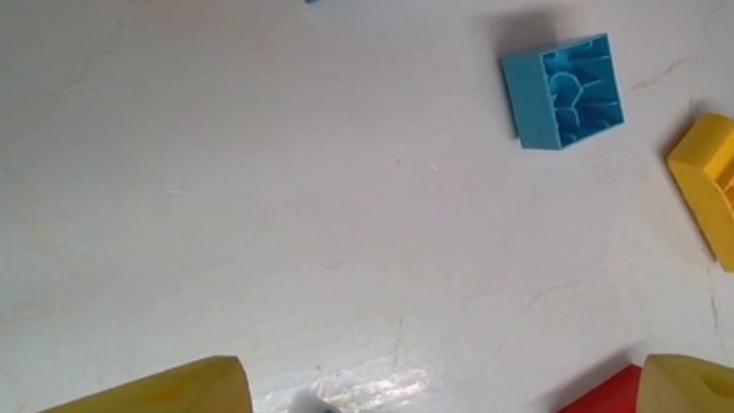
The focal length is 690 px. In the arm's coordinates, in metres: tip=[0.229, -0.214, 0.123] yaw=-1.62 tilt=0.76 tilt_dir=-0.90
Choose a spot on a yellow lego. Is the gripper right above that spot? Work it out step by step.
Yellow lego: pixel (720, 170)
Spot straight below the gripper: (208, 279)
Error right in the picture: about 0.196 m
Error up in the picture: about 0.024 m
Picture right, in the arm's axes = (cos(yaw), sin(yaw)) = (cos(-1.62), sin(-1.62)) = (-0.049, -0.999)
Picture up, in the arm's axes = (-sin(yaw), cos(yaw)) = (0.999, -0.049)
Move = error right * picture right + error up * picture up = 0.196 * (-0.049, -0.999) + 0.024 * (0.999, -0.049) = (0.014, -0.197) m
Target = tip + move = (0.229, -0.214) + (0.014, -0.197) = (0.243, -0.411) m
Length of the move = sqrt(0.014^2 + (-0.197)^2) = 0.197 m
Lined up (within 0.02 m)? 0.197 >= 0.02, so no
